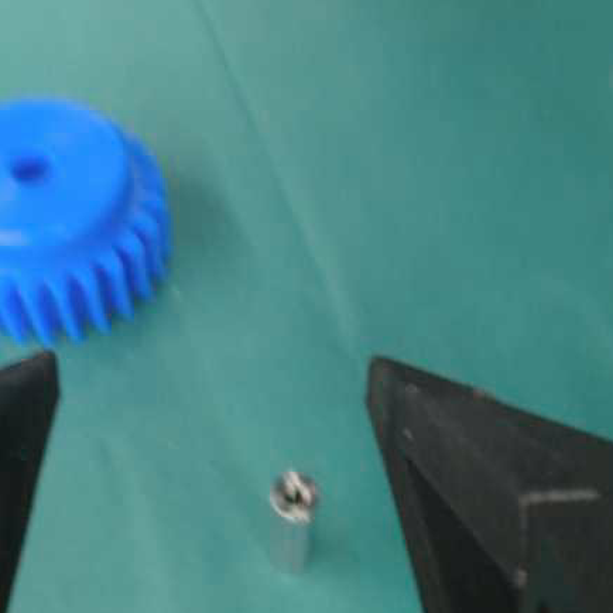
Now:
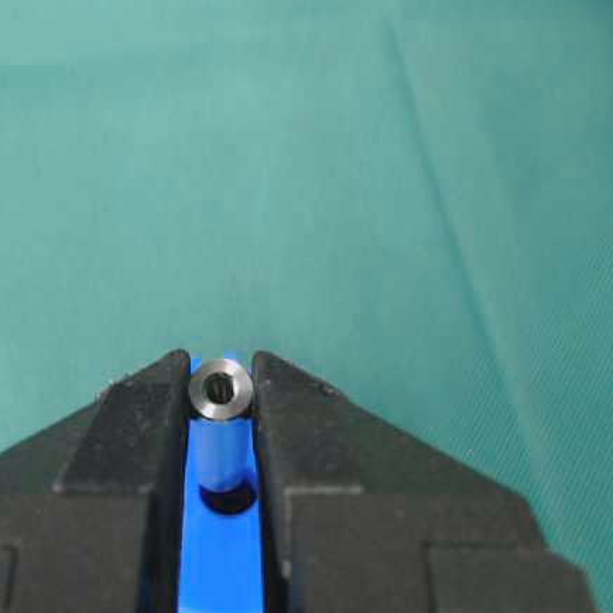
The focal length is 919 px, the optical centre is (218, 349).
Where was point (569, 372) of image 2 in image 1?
[307, 117]
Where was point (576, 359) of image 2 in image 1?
[312, 109]
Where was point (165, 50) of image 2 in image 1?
out of view
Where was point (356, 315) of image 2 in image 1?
[145, 100]
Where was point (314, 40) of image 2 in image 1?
out of view
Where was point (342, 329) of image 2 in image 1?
[134, 110]
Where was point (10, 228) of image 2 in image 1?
out of view
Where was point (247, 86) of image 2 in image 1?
out of view
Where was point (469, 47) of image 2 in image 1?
out of view
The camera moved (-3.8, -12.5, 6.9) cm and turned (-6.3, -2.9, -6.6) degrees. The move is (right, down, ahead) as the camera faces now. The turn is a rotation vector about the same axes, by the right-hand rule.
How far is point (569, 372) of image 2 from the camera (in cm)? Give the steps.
In image 1: (307, 117)
Lens distortion: small
With the camera's turn undone = (307, 117) rotated by (6.3, 2.9, 6.6) degrees = (391, 19)
Disparity in y = 19 - 372 = -353 px
Pixels from centre = 19 - 349 = -330 px
Depth = (focal length * move down - pixels from centre * move ahead) / disparity = (919 * (-12.5) - (-330) * 6.9) / (-353) = (-11487.5 - (-2277)) / (-353) = -9210.5 / (-353) = 26.1 cm
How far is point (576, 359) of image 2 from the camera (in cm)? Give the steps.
In image 1: (312, 109)
Lens distortion: small
With the camera's turn undone = (312, 109) rotated by (6.3, 2.9, 6.6) degrees = (398, 11)
Disparity in y = 11 - 359 = -348 px
Pixels from centre = 11 - 349 = -338 px
Depth = (focal length * move down - pixels from centre * move ahead) / disparity = (919 * (-12.5) - (-338) * 6.9) / (-348) = (-11487.5 - (-2332.2)) / (-348) = -9155.3 / (-348) = 26.3 cm
